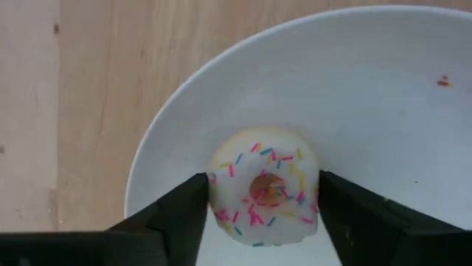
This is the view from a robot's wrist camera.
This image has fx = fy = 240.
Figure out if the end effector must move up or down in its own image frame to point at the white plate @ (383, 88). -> Up.
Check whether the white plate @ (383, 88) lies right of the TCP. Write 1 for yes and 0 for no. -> 1
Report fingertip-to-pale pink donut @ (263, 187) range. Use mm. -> Approx. 17 mm.
